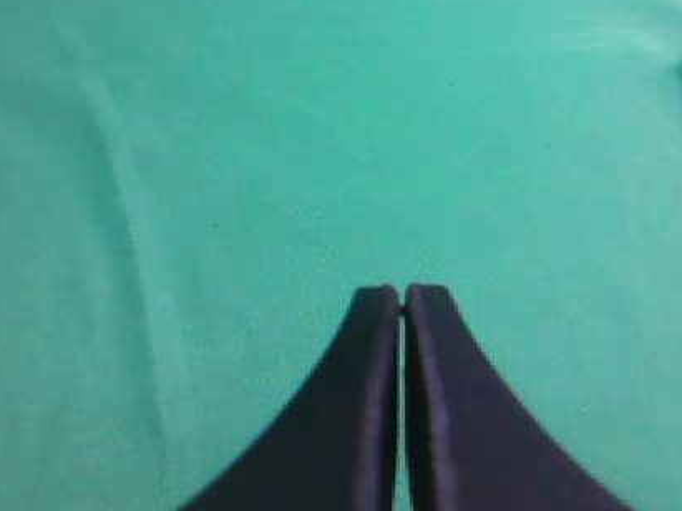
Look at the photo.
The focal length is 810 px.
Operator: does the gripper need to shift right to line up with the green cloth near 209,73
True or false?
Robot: false
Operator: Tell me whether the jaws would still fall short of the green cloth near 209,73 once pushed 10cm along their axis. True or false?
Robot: true
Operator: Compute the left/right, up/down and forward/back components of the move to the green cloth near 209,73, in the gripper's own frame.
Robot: left by 8.9cm; down by 3.6cm; forward by 26.5cm
